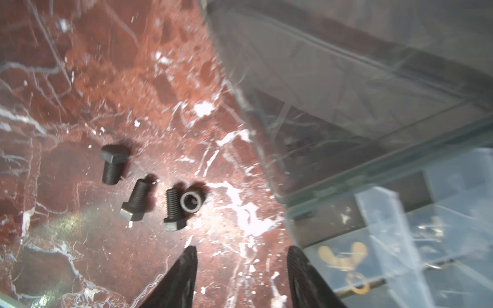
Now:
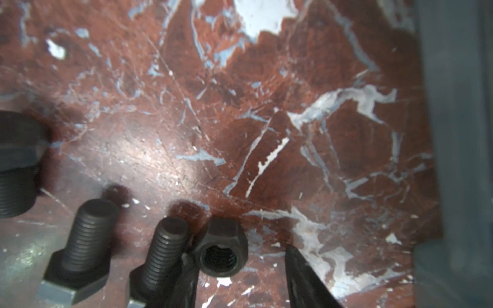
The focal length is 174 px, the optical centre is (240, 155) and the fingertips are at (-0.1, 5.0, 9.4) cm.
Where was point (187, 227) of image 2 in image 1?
[178, 189]
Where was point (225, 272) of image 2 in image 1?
[194, 209]
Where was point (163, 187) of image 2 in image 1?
[169, 174]
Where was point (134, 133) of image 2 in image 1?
[160, 151]
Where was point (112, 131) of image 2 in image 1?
[152, 150]
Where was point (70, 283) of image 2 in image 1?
[131, 210]
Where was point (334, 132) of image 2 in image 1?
[235, 147]
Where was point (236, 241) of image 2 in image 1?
[197, 192]
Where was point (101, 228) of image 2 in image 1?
[145, 188]
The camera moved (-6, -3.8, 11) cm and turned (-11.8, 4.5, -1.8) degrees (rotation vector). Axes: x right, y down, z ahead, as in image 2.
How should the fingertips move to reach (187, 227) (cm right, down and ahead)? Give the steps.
Match in image 1: (178, 189)
Lens distortion: small
Corrected for the turn = (178, 189) rotated by (11.8, -4.5, 1.8) degrees = (163, 151)
Disparity in y = 151 − 227 = -76 px
Pixels from centre = 151 − 155 = -4 px
Depth = (focal length × move down − pixels from centre × move ahead) ÷ disparity = (174 × (-3.8) − (-4) × 11) ÷ (-76) = (-661.2 − (-44)) ÷ (-76) = -617.2 ÷ (-76) = 8.1 cm
Right of the camera ≈ -2.5 cm
Down from the camera ≈ 3.2 cm
From the fingertips = (right, down, depth) − fingertips = (-2.5, 3.2, 8.1) − (-0.1, 5.0, 9.4) = (-2.4, -1.8, -1.3) cm
Between the fingers? no
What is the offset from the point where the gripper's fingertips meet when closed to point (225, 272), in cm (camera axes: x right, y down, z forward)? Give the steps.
Match in image 1: (194, 209)
Lens distortion: small
Corrected for the turn = (194, 209) rotated by (11.8, -4.5, 1.8) degrees = (180, 171)
Disparity in y = 171 − 272 = -101 px
Pixels from centre = 171 − 155 = 16 px
Depth = (focal length × move down − pixels from centre × move ahead) ÷ disparity = (174 × (-3.8) − 16 × 11) ÷ (-101) = (-661.2 − 176) ÷ (-101) = -837.2 ÷ (-101) = 8.3 cm
Right of the camera ≈ -0.7 cm
Down from the camera ≈ 5.2 cm
From the fingertips = (right, down, depth) − fingertips = (-0.7, 5.2, 8.3) − (-0.1, 5.0, 9.4) = (-0.6, 0.2, -1.1) cm
Between the fingers? yes
